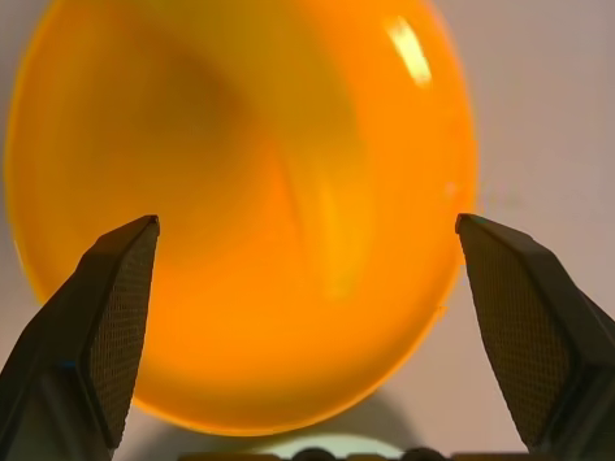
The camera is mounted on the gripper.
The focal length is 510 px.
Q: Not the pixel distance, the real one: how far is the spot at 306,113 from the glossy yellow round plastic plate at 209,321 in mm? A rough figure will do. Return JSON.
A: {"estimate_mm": 95}
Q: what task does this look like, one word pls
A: Placing
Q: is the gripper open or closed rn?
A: It's open, with a wide gap between the two fingers.
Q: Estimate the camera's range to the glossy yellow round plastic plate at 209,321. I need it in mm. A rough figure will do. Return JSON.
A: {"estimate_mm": 202}
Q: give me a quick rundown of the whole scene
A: A shiny orange round dish fills most of the view on a plain greyish surface, with a blurry yellowish elongated shape showing across it. Two dark gripper fingers come in from the left and right. The pale rim of something round is just visible at the bottom edge.
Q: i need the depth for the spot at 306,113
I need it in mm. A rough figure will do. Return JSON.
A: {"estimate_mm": 217}
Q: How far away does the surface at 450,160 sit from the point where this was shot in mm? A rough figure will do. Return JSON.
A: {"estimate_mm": 254}
